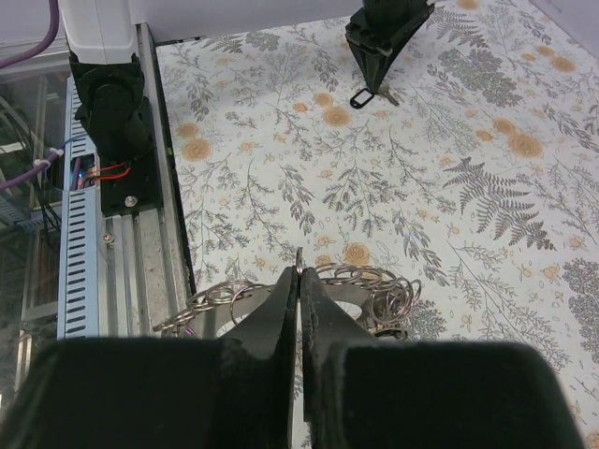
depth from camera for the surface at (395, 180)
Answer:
~46.7 centimeters.
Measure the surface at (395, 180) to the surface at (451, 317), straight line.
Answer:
~18.2 centimeters.
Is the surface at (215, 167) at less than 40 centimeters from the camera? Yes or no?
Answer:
No.
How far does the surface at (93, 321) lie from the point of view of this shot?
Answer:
~36.8 centimeters.
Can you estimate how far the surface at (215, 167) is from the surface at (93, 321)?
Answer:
~22.6 centimeters.
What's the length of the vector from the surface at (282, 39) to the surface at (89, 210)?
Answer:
~41.5 centimeters.
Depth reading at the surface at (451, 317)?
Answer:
~37.6 centimeters.
